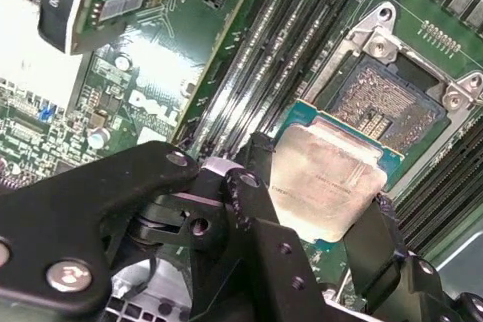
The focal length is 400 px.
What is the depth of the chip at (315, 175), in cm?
15.0
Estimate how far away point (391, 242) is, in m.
0.128
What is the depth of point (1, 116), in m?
0.208
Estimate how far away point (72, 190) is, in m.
0.075
